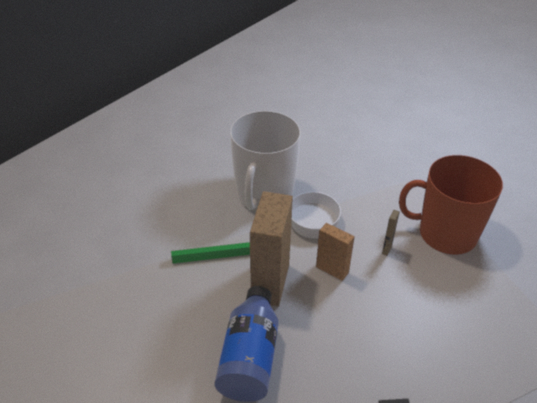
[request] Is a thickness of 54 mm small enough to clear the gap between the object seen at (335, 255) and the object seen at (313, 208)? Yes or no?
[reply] No.
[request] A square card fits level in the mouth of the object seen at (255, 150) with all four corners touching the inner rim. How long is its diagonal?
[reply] 93 mm.
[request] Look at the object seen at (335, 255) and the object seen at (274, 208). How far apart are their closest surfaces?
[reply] 35 mm.
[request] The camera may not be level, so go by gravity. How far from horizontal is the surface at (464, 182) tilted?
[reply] 86 deg.
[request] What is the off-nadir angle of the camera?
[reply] 46 deg.
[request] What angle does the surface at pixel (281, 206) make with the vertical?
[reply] 90 deg.
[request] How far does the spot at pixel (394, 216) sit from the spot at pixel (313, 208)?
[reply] 141 mm.
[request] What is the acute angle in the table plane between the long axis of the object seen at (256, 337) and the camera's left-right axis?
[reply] 82 deg.
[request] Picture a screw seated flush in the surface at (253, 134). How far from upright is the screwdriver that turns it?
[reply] 88 deg.
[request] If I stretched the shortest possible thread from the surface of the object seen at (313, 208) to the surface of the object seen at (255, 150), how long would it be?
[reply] 11 mm.
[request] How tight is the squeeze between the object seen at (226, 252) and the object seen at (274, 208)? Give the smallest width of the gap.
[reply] 14 mm.
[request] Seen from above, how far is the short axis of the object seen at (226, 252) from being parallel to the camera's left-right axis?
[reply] 80 deg.
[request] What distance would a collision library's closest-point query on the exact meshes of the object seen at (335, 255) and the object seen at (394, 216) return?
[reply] 59 mm.
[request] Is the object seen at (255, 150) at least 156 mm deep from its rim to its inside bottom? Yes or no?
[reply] No.
